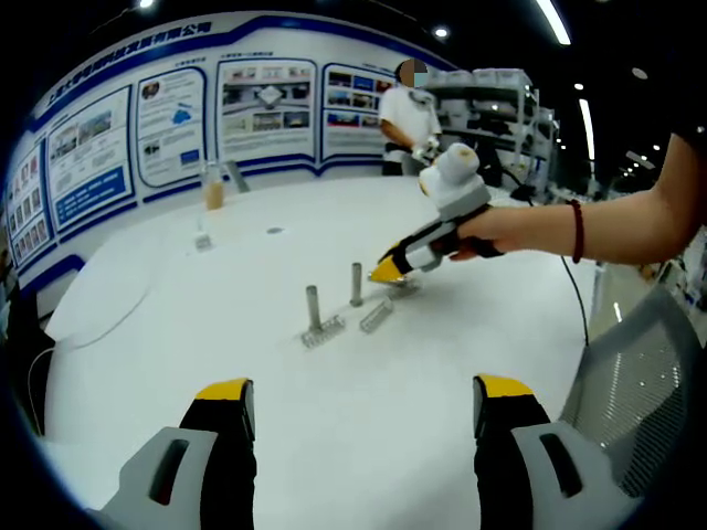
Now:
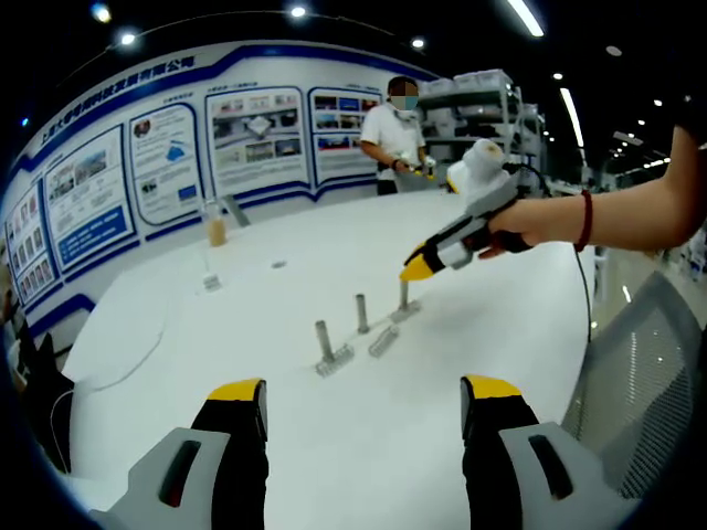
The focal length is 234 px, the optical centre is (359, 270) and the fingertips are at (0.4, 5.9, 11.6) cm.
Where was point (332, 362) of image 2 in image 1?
[319, 333]
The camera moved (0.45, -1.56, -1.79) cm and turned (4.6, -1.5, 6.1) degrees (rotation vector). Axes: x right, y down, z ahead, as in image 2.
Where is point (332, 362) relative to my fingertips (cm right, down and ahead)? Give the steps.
In image 1: (319, 333)
Lens distortion: small
Without the rotation = (319, 333) rotated by (-4.6, 1.5, -6.1) degrees = (332, 357)
Disparity in y = 357 - 362 = -5 px, too small to triangulate
Depth by eye ≈ 26.8 cm
Right of the camera ≈ -3.3 cm
Down from the camera ≈ 11.2 cm
From the fingertips = (right, down, depth) - fingertips = (-3.3, 11.2, 26.8) - (0.4, 5.9, 11.6) = (-3.7, 5.3, 15.2) cm
Would the fingertips close on that exact spot? no
